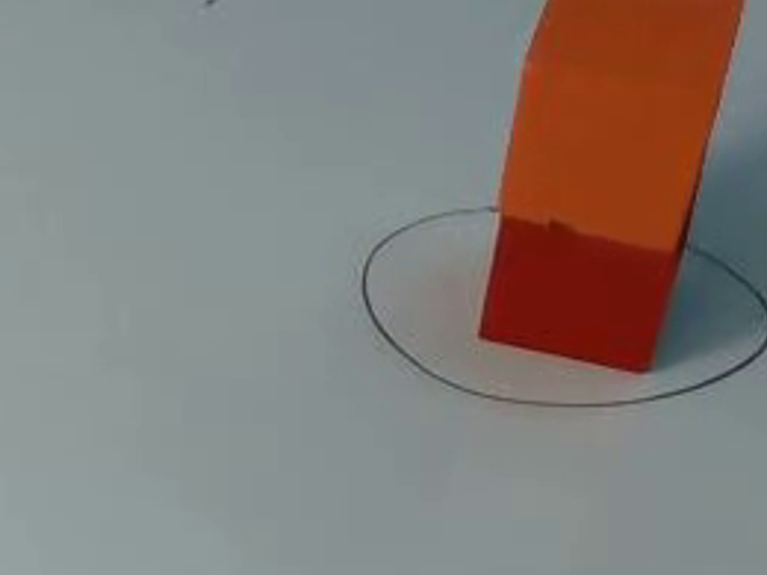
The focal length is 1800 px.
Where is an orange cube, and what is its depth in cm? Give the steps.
Position in the image: (632, 45)
Endpoints: (511, 141), (698, 182)
Apparent size = √((698 − 511)² + (182 − 141)²) = 191 px
Actual size ≈ 4.9 cm
Distance from the camera = focal length × actual size ÷ apparent size = 1800 × 4.9 ÷ 191 = 46.2 cm
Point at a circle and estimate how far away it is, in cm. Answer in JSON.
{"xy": [423, 278], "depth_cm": 55.9}
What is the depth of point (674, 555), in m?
0.486
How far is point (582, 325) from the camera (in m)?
0.520
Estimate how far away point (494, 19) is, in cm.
64.9
